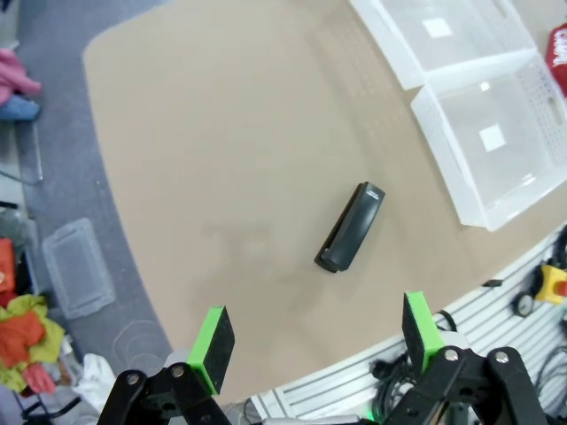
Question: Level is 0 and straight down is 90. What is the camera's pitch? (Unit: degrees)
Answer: approximately 85°

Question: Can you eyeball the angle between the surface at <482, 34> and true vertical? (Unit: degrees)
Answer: approximately 88°

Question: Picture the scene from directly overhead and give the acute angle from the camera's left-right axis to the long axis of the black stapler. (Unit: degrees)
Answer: approximately 59°

